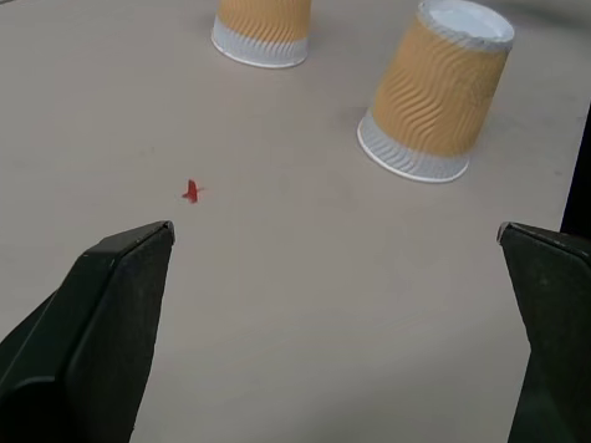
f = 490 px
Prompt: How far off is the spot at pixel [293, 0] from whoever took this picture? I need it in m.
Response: 0.325 m

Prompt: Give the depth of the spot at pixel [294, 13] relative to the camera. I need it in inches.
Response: 13.0 in

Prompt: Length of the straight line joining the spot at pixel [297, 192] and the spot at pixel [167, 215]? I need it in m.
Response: 0.070 m

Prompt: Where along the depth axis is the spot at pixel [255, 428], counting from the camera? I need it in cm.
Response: 17.1 cm

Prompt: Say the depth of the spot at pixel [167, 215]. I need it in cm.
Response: 23.4 cm

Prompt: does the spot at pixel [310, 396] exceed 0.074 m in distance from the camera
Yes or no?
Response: yes

